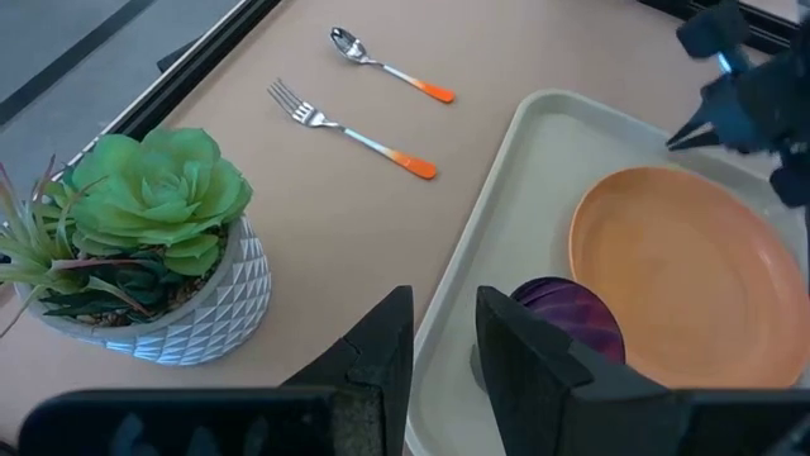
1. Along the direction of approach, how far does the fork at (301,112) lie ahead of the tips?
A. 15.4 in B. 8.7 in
A.
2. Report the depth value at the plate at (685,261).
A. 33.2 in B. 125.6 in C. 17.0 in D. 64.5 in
C.
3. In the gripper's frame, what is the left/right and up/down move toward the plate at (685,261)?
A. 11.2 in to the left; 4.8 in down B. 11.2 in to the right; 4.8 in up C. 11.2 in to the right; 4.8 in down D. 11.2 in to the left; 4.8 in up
C.
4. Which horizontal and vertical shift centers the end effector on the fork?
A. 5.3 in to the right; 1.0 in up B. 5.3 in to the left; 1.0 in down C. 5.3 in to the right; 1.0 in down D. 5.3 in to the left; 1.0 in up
D.
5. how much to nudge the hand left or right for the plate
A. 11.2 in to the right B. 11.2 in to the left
A.
